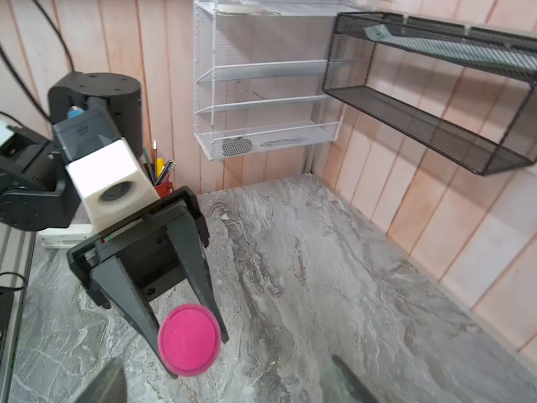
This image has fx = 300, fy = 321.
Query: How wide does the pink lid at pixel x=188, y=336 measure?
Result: I'd put it at 3.2 centimeters.
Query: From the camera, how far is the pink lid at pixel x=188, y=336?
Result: I'd say 15.8 centimeters.
